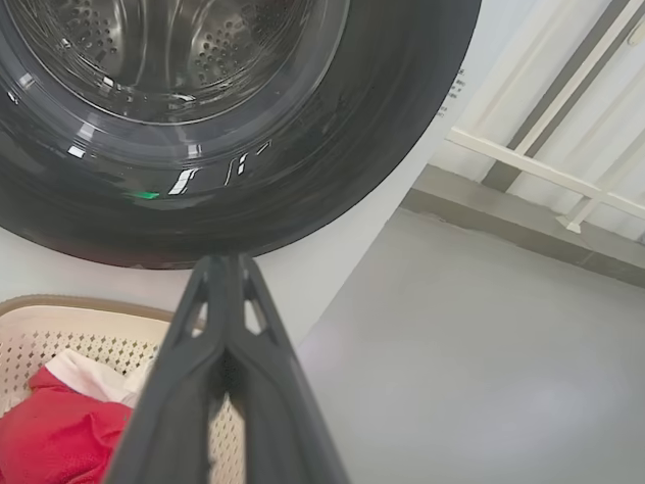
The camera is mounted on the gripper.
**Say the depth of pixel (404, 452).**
78.1 cm

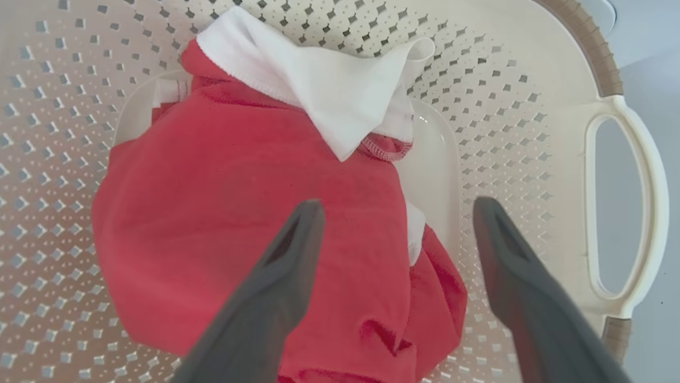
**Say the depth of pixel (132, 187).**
19.4 cm

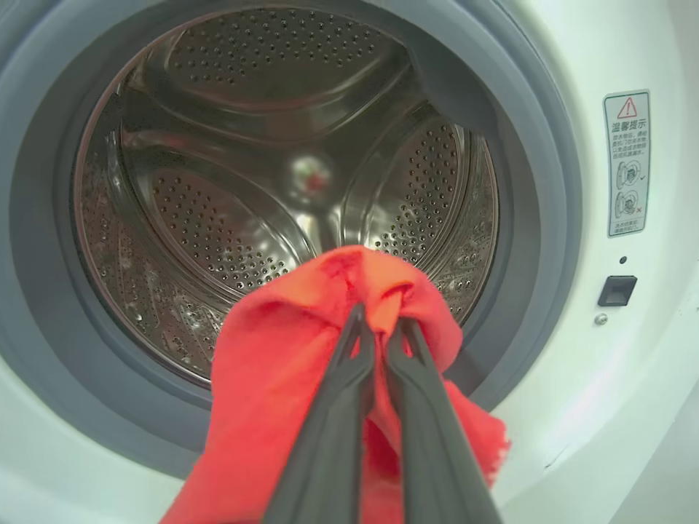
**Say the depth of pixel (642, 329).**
22.3 cm

